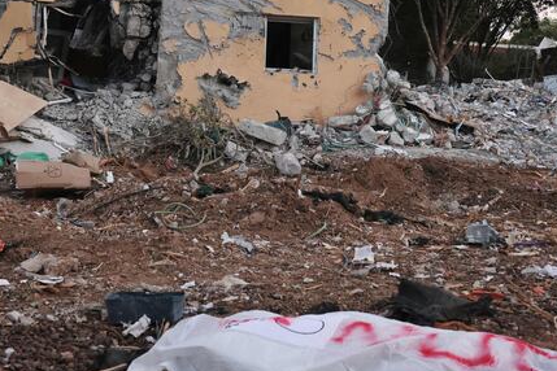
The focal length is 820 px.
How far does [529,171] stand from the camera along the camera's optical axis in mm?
11350

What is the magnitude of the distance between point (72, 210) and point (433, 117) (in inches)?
304

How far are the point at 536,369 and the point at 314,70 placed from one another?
11.6m

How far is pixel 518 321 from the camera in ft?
15.5

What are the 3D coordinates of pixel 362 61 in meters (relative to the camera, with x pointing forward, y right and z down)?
(14.63, 1.52, -2.24)

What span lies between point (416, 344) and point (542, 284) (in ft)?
9.05

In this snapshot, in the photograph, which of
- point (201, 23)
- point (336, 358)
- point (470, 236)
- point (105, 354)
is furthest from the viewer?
point (201, 23)

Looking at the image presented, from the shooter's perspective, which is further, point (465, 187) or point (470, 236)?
point (465, 187)

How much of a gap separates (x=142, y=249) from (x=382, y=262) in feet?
6.56

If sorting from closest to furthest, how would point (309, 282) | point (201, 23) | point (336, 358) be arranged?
point (336, 358) < point (309, 282) < point (201, 23)

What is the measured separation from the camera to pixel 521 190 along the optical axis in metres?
9.85

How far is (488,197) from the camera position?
9708 millimetres

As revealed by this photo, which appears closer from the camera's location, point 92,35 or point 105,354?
point 105,354

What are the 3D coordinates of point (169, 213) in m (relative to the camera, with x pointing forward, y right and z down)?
(8.08, -1.06, 0.27)

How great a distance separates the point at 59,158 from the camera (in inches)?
410

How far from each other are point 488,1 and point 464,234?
50.5ft

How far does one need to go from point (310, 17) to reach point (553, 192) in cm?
615

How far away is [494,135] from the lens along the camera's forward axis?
1381cm

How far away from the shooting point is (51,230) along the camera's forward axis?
7.43 m

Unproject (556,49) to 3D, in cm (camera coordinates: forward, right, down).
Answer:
(2380, 826, -403)

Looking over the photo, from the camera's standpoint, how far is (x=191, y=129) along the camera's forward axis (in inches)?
446

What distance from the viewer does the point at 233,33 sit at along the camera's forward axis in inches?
552

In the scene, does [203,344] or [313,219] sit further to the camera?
[313,219]
